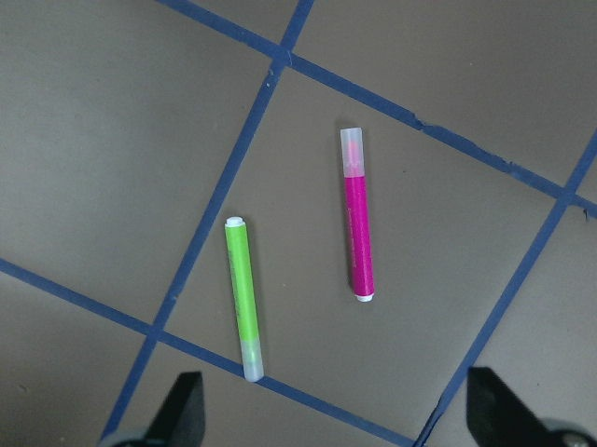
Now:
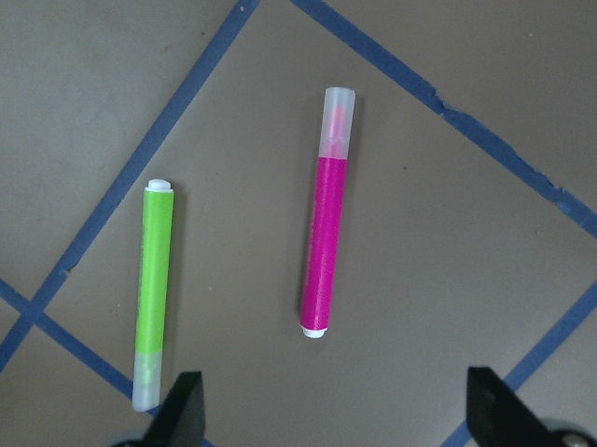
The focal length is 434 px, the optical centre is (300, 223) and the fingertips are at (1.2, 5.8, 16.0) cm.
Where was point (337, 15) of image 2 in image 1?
[336, 76]
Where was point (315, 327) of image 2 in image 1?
[366, 294]
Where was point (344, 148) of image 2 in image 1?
[362, 168]
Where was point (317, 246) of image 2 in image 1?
[357, 238]
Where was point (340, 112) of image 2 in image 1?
[354, 144]
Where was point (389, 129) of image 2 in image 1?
[388, 148]
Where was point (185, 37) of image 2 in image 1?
[230, 113]
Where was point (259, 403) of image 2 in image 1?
[335, 356]
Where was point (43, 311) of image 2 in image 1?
[163, 329]
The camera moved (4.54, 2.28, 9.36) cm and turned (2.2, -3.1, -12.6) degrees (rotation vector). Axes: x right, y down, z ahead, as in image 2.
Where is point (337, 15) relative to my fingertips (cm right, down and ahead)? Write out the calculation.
In image 1: (336, 76)
Lens distortion: small
Corrected for the turn = (336, 76) rotated by (-2.2, 3.1, 12.6) degrees = (388, 107)
Shift in y = 107 - 15 = 92 px
Pixels from centre = 107 - 223 = -116 px
Depth = (focal length · move down - pixels from centre · move ahead) / shift = (434 · 2.28 - (-116) · 9.36) / 92 = (989.52 - (-1085.76)) / 92 = 2075.28 / 92 = 22.6 cm
Right of the camera = (x - centre x) · depth / focal length = (337 - 300) · 22.6 / 434 = 1.9 cm
Down from the camera = (y - centre y) · depth / focal length = (15 - 223) · 22.6 / 434 = -10.8 cm
Offset = (right, down, depth) - fingertips = (1.9, -10.8, 22.6) - (1.2, 5.8, 16.0) = (0.7, -16.6, 6.6) cm
Between the fingers? no
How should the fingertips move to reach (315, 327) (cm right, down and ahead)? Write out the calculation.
In image 1: (366, 294)
Lens distortion: small
Corrected for the turn = (366, 294) rotated by (-2.2, 3.1, 12.6) degrees = (371, 327)
Shift in x = 371 - 315 = 56 px
Pixels from centre = 371 - 300 = 71 px
Depth = (focal length · move right - pixels from centre · move ahead) / shift = (434 · 4.54 - 71 · 9.36) / 56 = (1970.36 - 664.56) / 56 = 1305.8 / 56 = 23.3 cm
Right of the camera = (x - centre x) · depth / focal length = (315 - 300) · 23.3 / 434 = 0.8 cm
Down from the camera = (y - centre y) · depth / focal length = (327 - 223) · 23.3 / 434 = 5.6 cm
Offset = (right, down, depth) - fingertips = (0.8, 5.6, 23.3) - (1.2, 5.8, 16.0) = (-0.4, -0.2, 7.3) cm
Between the fingers? no
